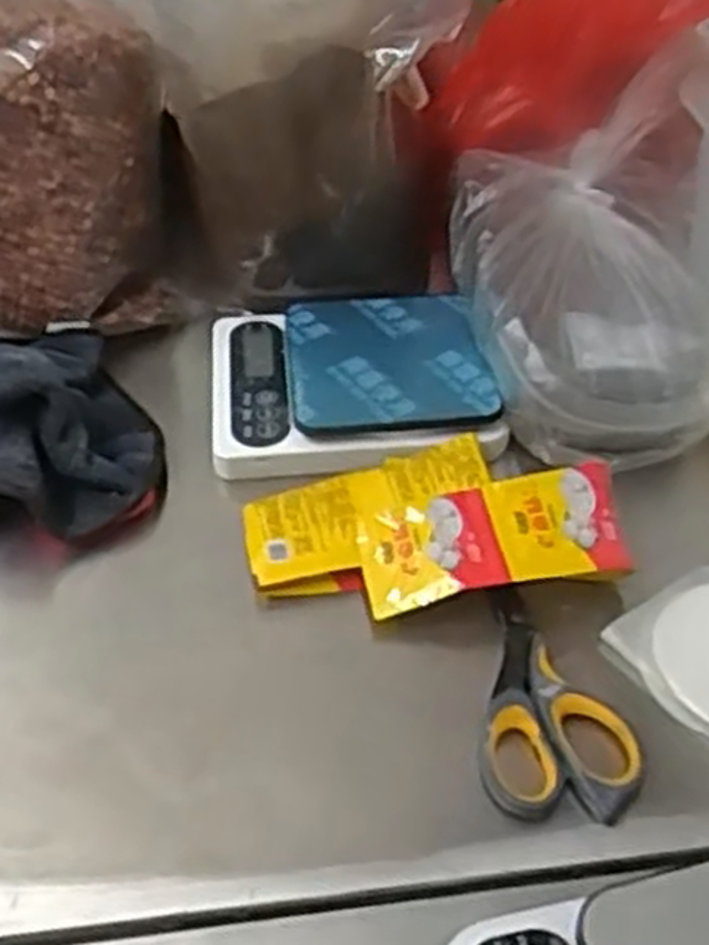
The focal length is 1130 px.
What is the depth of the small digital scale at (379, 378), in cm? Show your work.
Edges: (211, 408), (496, 381)
Physical span ~ 17.6 cm
Span in pixels = sqrt((496 - 211)**2 + (408 - 381)**2) = 286 px
Depth = focal length * physical span / span in pixels = 1130 * 17.6 / 286 = 69.5 cm
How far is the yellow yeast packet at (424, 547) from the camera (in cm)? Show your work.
Edges: (361, 570), (494, 530)
Physical span ~ 7.3 cm
Span in pixels = sqrt((494 - 361)**2 + (570 - 530)**2) = 139 px
Depth = focal length * physical span / span in pixels = 1130 * 7.3 / 139 = 59.3 cm
